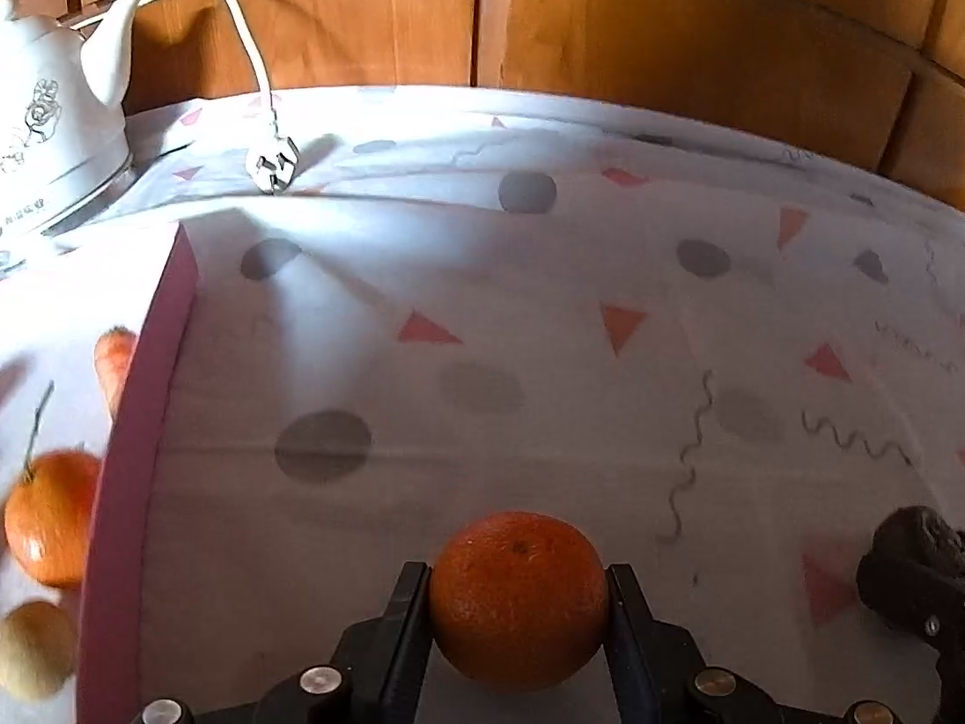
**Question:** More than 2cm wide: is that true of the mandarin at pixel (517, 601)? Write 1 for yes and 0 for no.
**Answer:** 1

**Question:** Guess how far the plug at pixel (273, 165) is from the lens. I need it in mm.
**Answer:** 276

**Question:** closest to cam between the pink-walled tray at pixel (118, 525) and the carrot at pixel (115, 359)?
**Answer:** pink-walled tray

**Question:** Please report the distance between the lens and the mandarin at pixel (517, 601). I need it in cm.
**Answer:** 9.7

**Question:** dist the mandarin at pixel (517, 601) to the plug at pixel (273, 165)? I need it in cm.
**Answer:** 30.3

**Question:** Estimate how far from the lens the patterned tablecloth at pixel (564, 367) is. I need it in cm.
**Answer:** 19.8

